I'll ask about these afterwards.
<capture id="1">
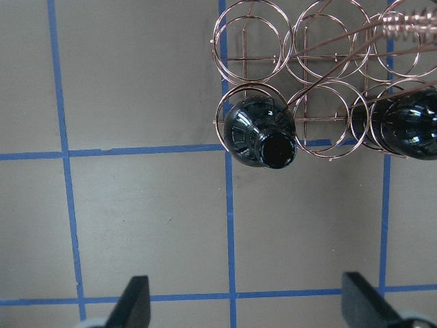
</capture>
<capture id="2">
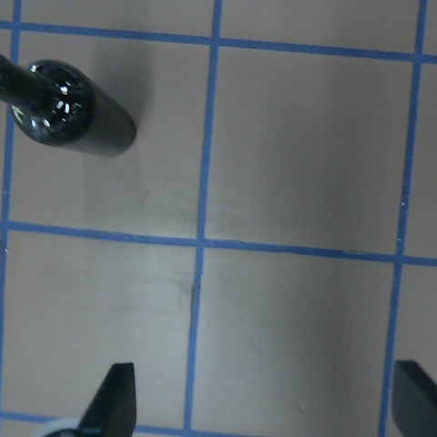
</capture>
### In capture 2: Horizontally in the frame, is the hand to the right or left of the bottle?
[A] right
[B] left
[A]

